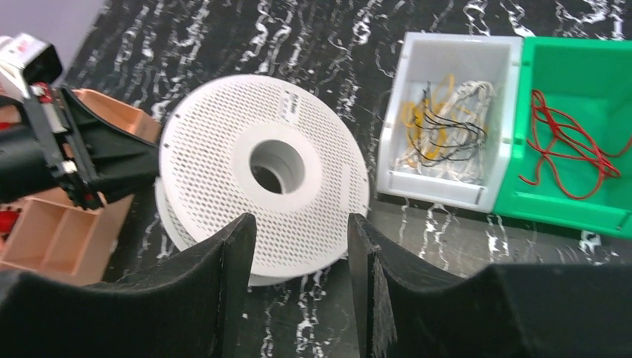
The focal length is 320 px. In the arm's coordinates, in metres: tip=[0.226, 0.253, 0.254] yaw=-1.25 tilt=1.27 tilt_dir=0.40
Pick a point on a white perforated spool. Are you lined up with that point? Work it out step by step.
White perforated spool: pixel (247, 111)
Going straight down, the gripper lands at: (364, 275)
Error right in the image ~ -0.079 m
Error up in the image ~ 0.133 m
Image right, in the arm's axes = (cos(yaw), sin(yaw)) = (cos(-1.25), sin(-1.25)) = (0.315, -0.949)
Image up, in the arm's axes = (-sin(yaw), cos(yaw)) = (0.949, 0.315)
Move = error right * image right + error up * image up = -0.079 * (0.315, -0.949) + 0.133 * (0.949, 0.315) = (0.101, 0.117) m
Target = tip + move = (0.226, 0.253) + (0.101, 0.117) = (0.327, 0.370) m
Length of the move = sqrt(0.101**2 + 0.117**2) = 0.155 m
Lined up (within 0.02 m)? 0.155 >= 0.02, so no
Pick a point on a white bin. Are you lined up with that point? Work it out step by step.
White bin: pixel (477, 57)
Going straight down, the gripper lands at: (364, 275)
Error right in the image ~ 0.149 m
Error up in the image ~ 0.219 m
Image right, in the arm's axes = (cos(yaw), sin(yaw)) = (cos(-1.25), sin(-1.25)) = (0.315, -0.949)
Image up, in the arm's axes = (-sin(yaw), cos(yaw)) = (0.949, 0.315)
Move = error right * image right + error up * image up = 0.149 * (0.315, -0.949) + 0.219 * (0.949, 0.315) = (0.255, -0.072) m
Target = tip + move = (0.226, 0.253) + (0.255, -0.072) = (0.481, 0.181) m
Length of the move = sqrt(0.255**2 + (-0.072)**2) = 0.265 m
Lined up (within 0.02 m)? 0.265 >= 0.02, so no
